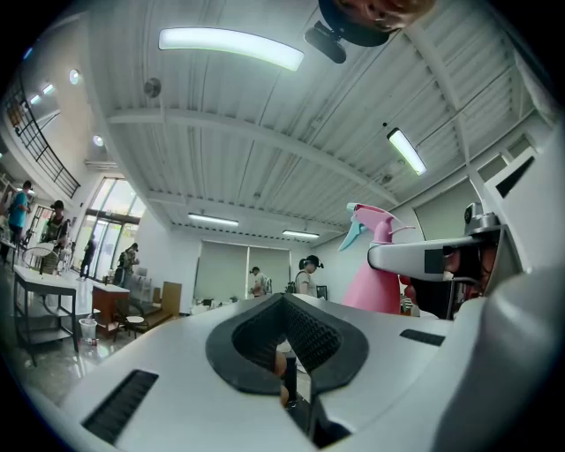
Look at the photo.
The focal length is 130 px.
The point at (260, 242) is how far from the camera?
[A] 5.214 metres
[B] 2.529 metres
A
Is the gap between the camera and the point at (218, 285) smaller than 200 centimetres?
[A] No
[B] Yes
A
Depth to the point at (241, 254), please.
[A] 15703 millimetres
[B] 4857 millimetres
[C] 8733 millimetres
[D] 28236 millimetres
B
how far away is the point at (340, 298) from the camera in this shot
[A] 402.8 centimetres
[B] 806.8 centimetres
A
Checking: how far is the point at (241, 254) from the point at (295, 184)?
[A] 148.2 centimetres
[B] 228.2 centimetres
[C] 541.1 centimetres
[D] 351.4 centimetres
D
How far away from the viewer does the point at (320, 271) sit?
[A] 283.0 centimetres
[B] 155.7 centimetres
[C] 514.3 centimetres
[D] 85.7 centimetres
C
